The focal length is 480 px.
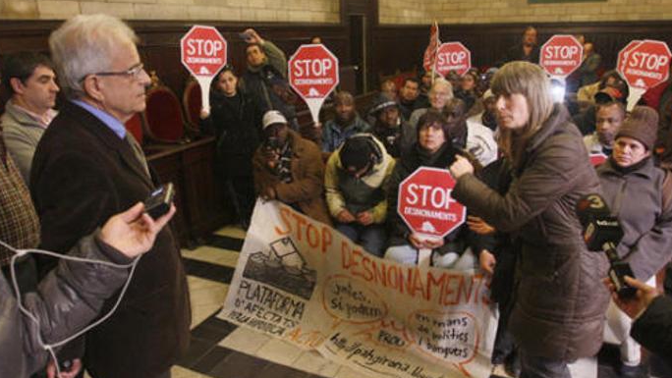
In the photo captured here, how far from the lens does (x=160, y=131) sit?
15.6ft

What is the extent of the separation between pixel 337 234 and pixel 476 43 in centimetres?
1039

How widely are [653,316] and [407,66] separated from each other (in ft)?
35.6

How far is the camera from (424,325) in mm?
2793

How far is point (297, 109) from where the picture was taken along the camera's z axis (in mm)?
6447

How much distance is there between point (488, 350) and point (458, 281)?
42 centimetres

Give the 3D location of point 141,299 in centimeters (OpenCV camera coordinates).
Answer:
(-62, 36, 156)

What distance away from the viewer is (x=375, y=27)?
9868mm

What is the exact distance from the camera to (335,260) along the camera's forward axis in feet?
10.3

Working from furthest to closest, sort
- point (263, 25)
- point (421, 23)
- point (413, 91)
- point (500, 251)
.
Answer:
point (421, 23), point (263, 25), point (413, 91), point (500, 251)

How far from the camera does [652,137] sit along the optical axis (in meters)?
2.23

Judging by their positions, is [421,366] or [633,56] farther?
[633,56]

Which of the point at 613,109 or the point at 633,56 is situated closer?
the point at 613,109

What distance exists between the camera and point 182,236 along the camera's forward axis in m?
4.63

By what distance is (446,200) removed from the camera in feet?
9.02

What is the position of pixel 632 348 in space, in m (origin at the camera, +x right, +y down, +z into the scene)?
(1.67, 0.90, 2.62)

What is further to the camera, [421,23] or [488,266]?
[421,23]

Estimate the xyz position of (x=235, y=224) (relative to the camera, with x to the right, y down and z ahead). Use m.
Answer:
(-1.09, 0.39, 5.28)

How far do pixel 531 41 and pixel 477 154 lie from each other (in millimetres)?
5819

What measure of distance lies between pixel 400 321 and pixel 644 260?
4.46 feet

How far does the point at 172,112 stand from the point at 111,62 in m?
3.43

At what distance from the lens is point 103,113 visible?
61.8 inches

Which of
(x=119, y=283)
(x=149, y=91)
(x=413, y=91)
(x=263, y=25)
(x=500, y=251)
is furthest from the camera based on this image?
(x=263, y=25)
